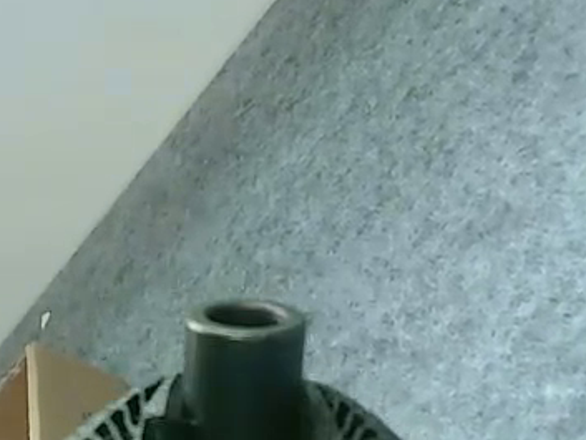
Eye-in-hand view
**how much behind point <357, 391> is point <171, 140>
A rough figure will do.**
The depth of point <171, 140> exceeds that of point <357, 391> by 200 mm.

**What's the camera's distance to the sleeve @ <244, 354>? A rough figure will do.**
Along the camera's viewing axis, the sleeve @ <244, 354> is 112 mm out.

**Between point <379, 153> and the sleeve @ <244, 354>, how far is it? A rough figure will do.**
As the crow flies, the sleeve @ <244, 354> to point <379, 153> is 195 mm.

**the depth at point <425, 55>? A rough figure will do.**
Measured from the camera, point <425, 55> is 305 mm away.

